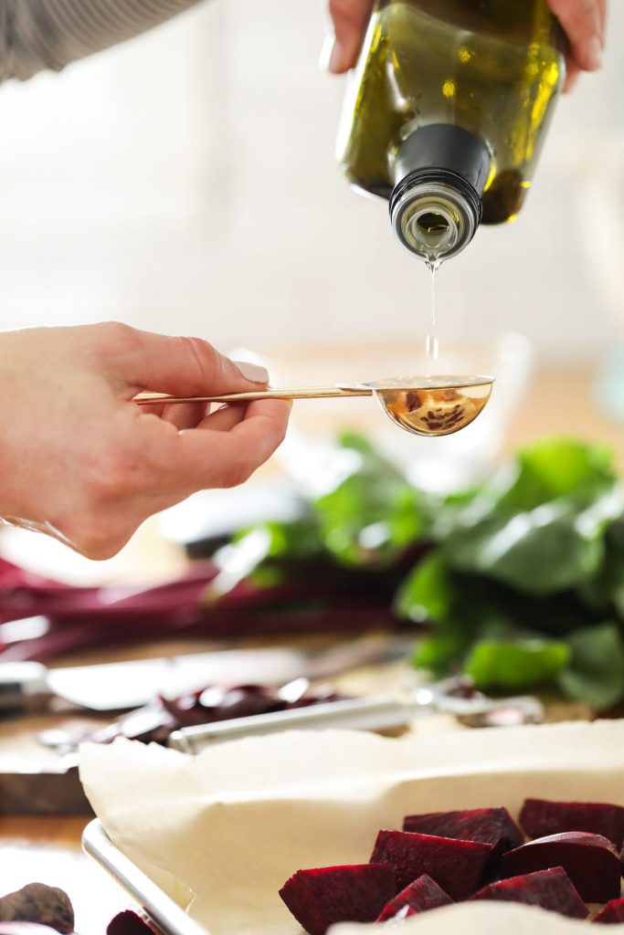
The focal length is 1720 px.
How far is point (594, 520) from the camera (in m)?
0.85
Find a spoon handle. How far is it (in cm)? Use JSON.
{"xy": [256, 394], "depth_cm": 60.2}
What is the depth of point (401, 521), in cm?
95.5
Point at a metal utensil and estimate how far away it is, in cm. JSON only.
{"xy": [373, 714], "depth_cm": 76.2}
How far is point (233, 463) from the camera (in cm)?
57.7
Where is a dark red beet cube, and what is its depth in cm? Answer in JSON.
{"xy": [470, 826], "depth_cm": 62.2}
